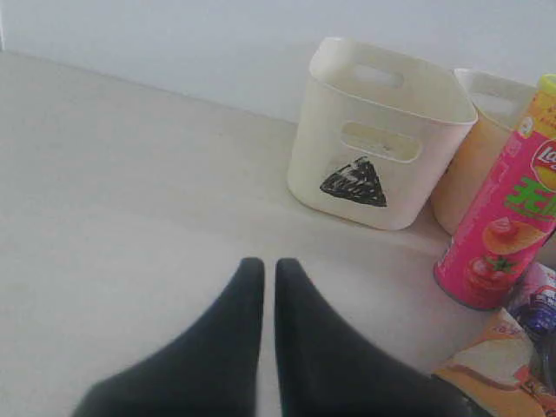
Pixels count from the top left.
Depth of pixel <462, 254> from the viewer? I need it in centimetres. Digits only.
40.1
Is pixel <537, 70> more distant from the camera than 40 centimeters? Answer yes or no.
yes
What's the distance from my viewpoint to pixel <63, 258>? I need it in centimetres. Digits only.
35.3
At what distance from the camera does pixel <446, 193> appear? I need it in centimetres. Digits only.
50.6
